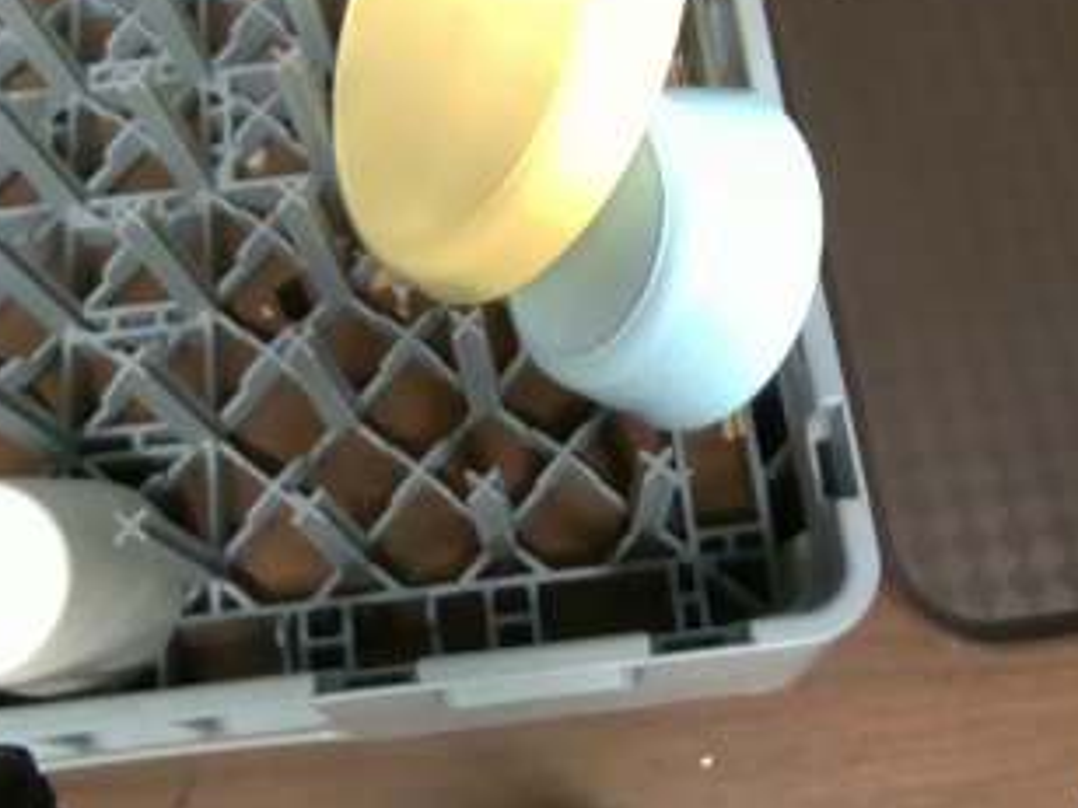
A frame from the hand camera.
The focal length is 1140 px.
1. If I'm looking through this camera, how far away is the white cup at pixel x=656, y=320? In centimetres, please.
33.8 centimetres.
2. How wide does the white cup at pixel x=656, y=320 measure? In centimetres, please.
7.0 centimetres.
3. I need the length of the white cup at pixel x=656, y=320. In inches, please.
4.1 inches.
